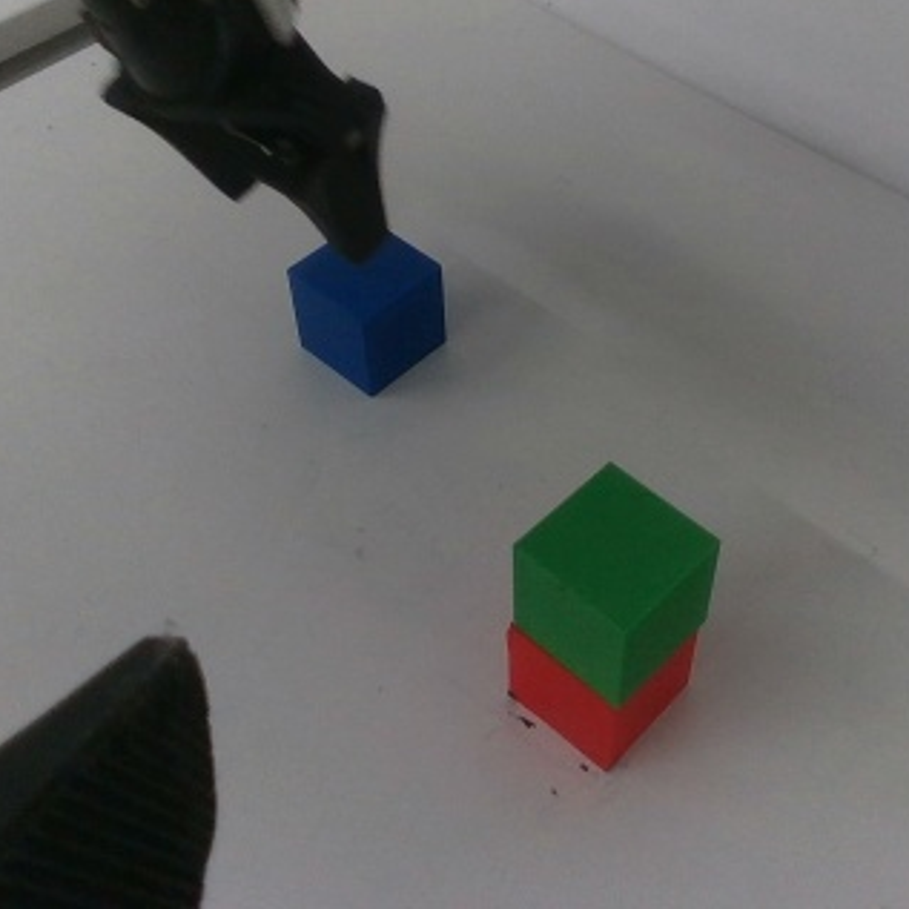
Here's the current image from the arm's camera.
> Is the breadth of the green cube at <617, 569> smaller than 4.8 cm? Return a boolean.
False
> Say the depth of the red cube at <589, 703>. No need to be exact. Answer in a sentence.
Relative to the camera, the red cube at <589, 703> sits at a depth of 46 cm.
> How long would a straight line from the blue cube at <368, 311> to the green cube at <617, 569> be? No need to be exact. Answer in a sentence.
The estimated distance from the green cube at <617, 569> to the blue cube at <368, 311> is 19 cm.
